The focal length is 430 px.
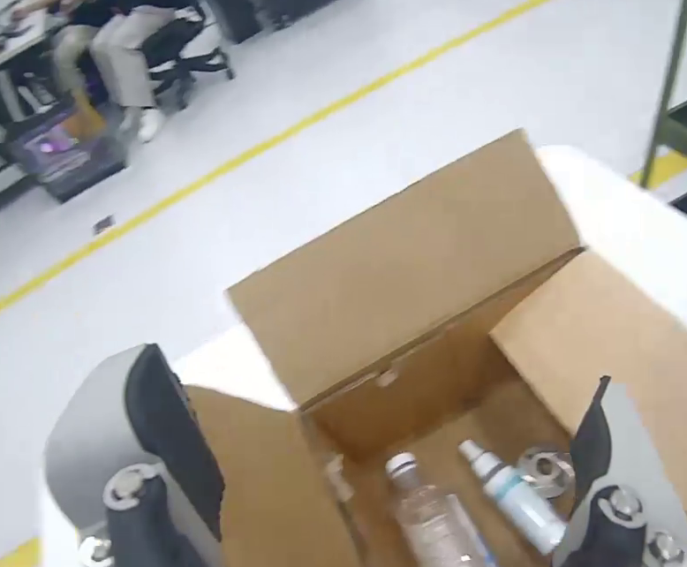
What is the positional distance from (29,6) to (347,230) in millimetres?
3751

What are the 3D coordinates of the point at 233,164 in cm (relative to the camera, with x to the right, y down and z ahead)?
(-55.0, -59.0, 230.9)

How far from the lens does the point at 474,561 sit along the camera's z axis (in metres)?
0.330

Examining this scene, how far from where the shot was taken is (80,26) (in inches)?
115.09

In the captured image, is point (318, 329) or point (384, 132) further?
point (384, 132)

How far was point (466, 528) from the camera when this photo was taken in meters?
0.351

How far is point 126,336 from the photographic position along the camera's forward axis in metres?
1.731

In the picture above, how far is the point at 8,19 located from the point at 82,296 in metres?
2.272

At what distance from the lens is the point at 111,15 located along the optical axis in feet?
9.880

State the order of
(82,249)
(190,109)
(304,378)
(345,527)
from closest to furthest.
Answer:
(345,527)
(304,378)
(82,249)
(190,109)

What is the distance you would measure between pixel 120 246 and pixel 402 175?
1376 millimetres

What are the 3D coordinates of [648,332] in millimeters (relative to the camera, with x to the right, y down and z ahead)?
(244, 36, 312)

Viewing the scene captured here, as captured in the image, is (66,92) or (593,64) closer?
(593,64)

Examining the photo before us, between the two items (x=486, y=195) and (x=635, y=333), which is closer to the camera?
(x=635, y=333)

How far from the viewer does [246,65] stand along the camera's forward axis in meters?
3.064

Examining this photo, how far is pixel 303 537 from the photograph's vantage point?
0.241 meters

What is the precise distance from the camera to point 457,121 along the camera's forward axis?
197.2 cm

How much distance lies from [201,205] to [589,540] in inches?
88.65

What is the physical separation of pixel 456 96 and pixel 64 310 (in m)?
2.050

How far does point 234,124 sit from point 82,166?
2.923ft

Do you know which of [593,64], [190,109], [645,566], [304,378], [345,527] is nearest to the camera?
[645,566]

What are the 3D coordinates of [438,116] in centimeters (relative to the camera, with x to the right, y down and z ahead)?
(43.7, -76.1, 203.9)

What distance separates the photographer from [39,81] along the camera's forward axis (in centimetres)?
270.2
